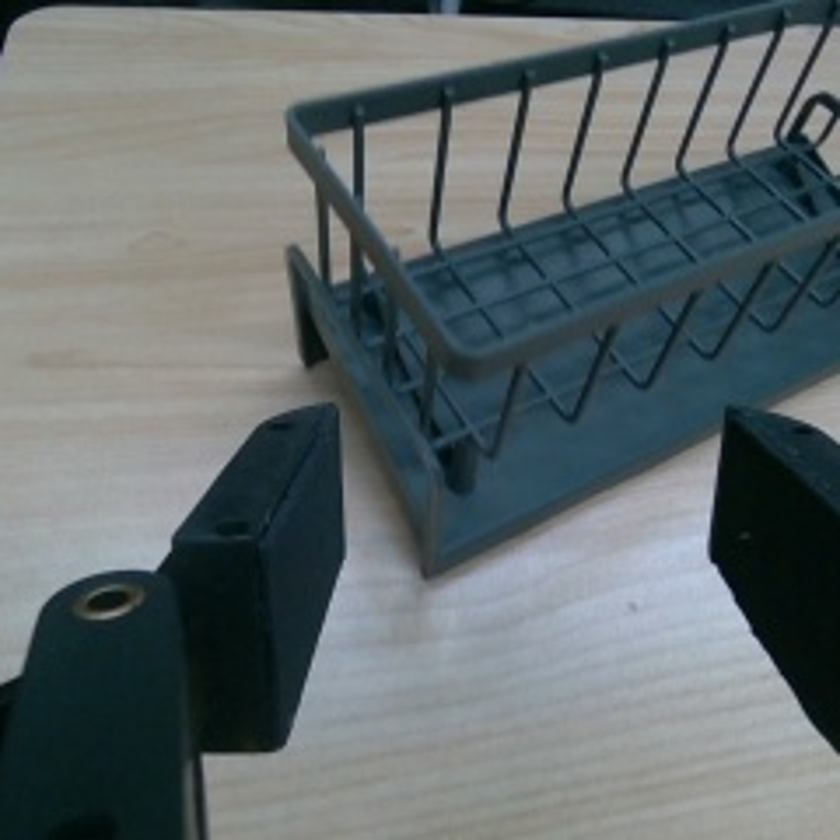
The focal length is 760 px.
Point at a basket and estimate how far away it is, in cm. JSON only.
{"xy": [645, 218], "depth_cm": 30.8}
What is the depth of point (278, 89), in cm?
36.8
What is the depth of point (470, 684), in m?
0.22
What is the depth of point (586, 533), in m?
0.25
